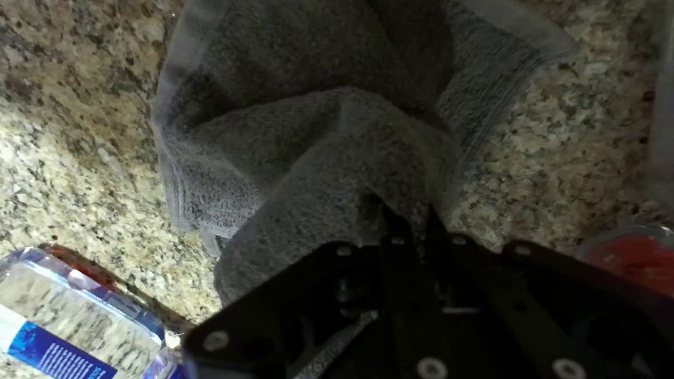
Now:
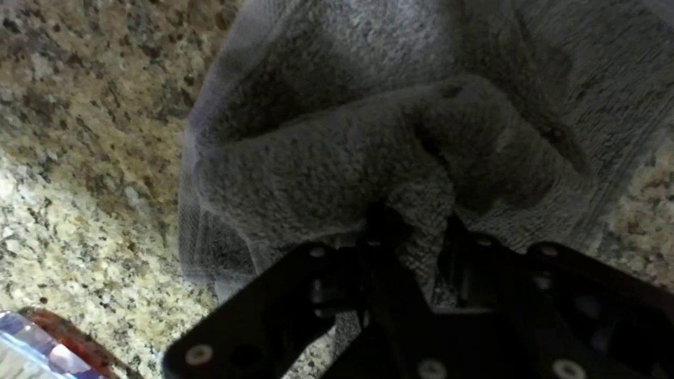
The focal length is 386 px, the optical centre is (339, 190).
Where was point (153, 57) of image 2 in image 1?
[98, 43]
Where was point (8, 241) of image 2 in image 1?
[18, 194]
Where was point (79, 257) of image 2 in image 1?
[74, 203]
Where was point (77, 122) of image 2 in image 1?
[50, 99]
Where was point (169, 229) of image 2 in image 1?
[136, 178]
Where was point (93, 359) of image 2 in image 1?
[100, 278]
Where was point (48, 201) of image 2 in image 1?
[42, 162]
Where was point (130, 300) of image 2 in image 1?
[119, 233]
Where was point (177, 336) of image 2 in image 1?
[158, 258]
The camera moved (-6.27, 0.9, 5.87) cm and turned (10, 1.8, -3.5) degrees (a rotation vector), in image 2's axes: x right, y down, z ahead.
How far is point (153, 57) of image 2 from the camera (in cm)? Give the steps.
Same point in image 1: (98, 43)
Lens distortion: small
Corrected for the turn = (98, 43) rotated by (-10, -1.8, 3.5) degrees = (101, 100)
Disparity in x = 101 - 153 = -52 px
Pixels from centre = 101 - 339 = -238 px
Depth = (focal length * move right - pixels from centre * move ahead) / disparity = (386 * (-6.27) - (-238) * 5.87) / (-52) = (-2420.22 - (-1397.06)) / (-52) = -1023.16 / (-52) = 19.7 cm
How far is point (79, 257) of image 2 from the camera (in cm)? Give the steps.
Same point in image 1: (74, 203)
Lens distortion: small
Corrected for the turn = (74, 203) rotated by (-10, -1.8, 3.5) degrees = (48, 255)
Disparity in x = 48 - 79 = -31 px
Pixels from centre = 48 - 339 = -291 px
Depth = (focal length * move right - pixels from centre * move ahead) / disparity = (386 * (-6.27) - (-291) * 5.87) / (-31) = (-2420.22 - (-1708.17)) / (-31) = -712.05 / (-31) = 23.0 cm
